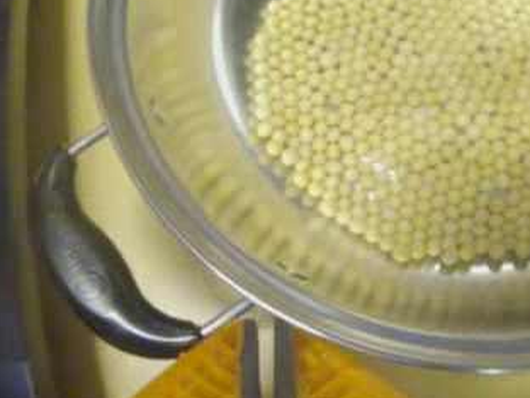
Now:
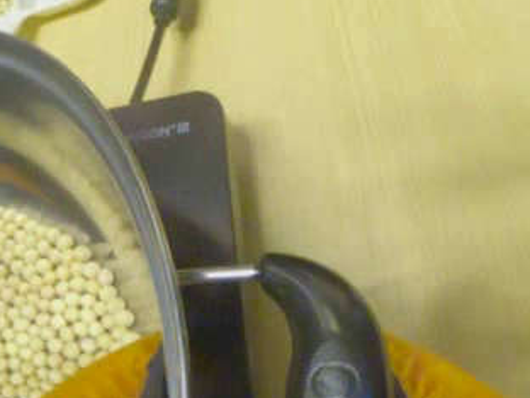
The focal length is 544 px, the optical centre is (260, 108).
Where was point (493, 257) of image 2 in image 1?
out of view
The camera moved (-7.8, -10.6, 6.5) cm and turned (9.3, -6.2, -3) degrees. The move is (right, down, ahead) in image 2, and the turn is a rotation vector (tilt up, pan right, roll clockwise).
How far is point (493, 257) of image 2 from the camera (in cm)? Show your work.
Match in image 1: out of view, so can't triangulate
Depth by eye ≈ 22.0 cm
